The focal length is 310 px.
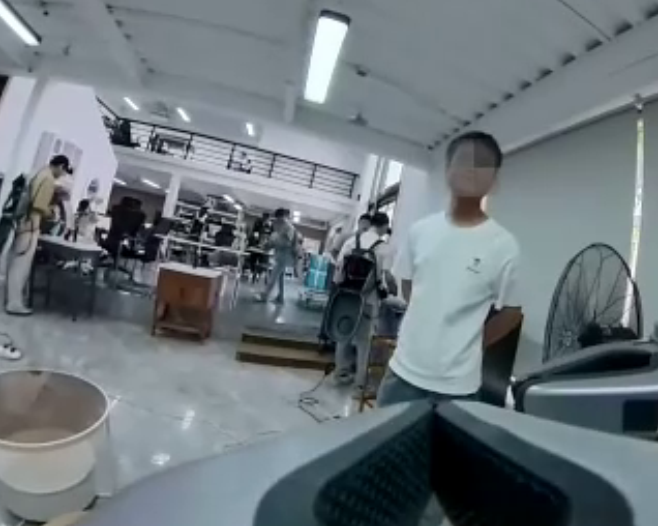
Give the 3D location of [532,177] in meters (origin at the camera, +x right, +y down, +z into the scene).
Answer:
(1.718, -0.759, 2.240)

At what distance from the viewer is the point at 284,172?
505.1 centimetres

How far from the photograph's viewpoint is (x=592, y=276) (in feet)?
3.227

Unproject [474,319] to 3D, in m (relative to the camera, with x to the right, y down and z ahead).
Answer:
(0.488, 0.203, 0.979)

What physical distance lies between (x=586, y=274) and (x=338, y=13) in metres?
1.980

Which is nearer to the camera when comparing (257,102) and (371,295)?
(371,295)

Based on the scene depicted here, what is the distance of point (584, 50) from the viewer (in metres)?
1.377

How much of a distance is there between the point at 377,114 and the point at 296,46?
126.5 cm

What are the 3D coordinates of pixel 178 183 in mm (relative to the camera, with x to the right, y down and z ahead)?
(-2483, -1249, 5100)

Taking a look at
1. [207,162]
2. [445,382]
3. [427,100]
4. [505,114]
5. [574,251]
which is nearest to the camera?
[445,382]

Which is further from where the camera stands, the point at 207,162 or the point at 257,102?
the point at 207,162

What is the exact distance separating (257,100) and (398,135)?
1.794m

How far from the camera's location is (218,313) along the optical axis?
12.974 ft

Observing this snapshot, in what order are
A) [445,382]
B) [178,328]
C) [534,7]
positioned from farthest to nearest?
[178,328], [534,7], [445,382]

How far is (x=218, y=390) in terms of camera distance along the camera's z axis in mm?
2511

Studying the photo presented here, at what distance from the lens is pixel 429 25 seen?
5.848ft

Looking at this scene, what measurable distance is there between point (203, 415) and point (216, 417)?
0.289 feet

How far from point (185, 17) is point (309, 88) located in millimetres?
1301

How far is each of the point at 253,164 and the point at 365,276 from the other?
317.5 centimetres

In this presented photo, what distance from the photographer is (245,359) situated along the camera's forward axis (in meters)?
3.254

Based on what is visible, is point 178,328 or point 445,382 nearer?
point 445,382

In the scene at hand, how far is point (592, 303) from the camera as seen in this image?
3.139 feet

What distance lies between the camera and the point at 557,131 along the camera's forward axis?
191.8cm
